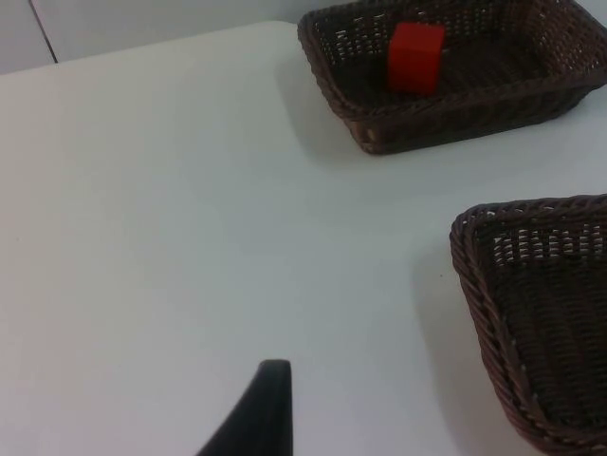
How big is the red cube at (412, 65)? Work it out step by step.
Real size ≈ 6.6 cm
Edge pixels: (409, 91), (419, 24)
Size in pixels = √((419 - 409)² + (91 - 24)²) = 68 px
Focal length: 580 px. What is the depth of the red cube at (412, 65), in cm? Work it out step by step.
Depth = focal length × real size / size in pixels = 580 × 6.6 / 68 = 56.3 cm
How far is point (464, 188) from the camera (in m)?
0.545
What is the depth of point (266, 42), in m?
0.716
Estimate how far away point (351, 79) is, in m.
0.632
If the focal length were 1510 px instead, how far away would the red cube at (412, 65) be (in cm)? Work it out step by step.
Depth = focal length × real size / size in pixels = 1510 × 6.6 / 68 = 146.6 cm
